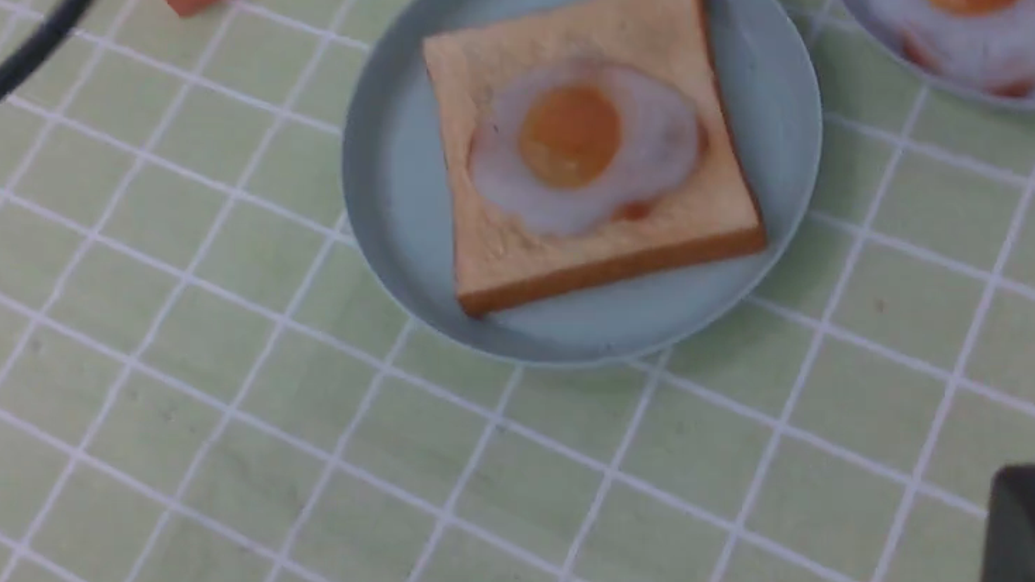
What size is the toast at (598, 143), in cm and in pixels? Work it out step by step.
True size ≈ 10.9 cm
Endpoints: (448, 181), (725, 111)
Size in pixels = √((725 − 448)² + (181 − 111)²) = 286 px
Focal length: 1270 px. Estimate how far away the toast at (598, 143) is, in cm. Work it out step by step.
Depth = focal length × true size / size in pixels = 1270 × 10.9 / 286 = 48.4 cm
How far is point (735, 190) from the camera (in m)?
0.465
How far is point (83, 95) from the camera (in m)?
0.560
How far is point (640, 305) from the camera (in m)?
0.474
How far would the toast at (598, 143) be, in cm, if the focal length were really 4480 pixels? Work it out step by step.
Depth = focal length × true size / size in pixels = 4480 × 10.9 / 286 = 170.7 cm
